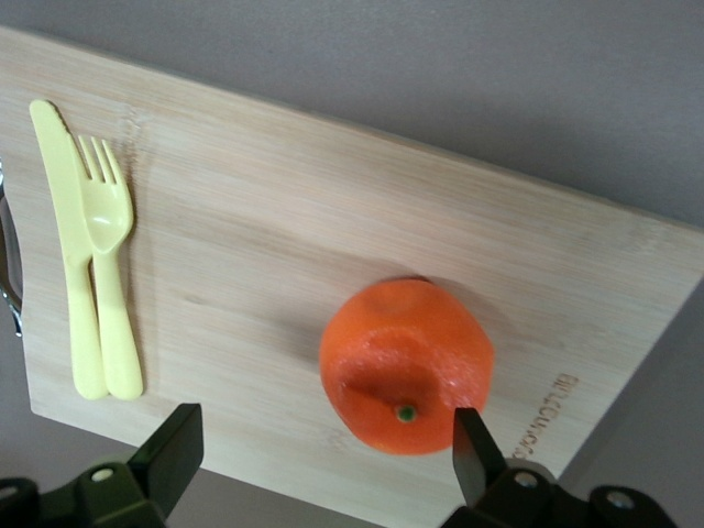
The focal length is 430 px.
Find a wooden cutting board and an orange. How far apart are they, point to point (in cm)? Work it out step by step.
Wooden cutting board: pixel (275, 209), depth ≈ 19.8 cm
Orange: pixel (407, 358), depth ≈ 16.1 cm
Gap in the image plane ≈ 8.4 cm
Depth gap = 19.8 - 16.1 = 3.7 cm
Distance = √(gap in the image plane² + depth gap²) = √(8.4² + 3.7²) = 9.2 cm
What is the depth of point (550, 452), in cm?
23.6
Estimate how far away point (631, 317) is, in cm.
19.5
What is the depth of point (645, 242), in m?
0.180
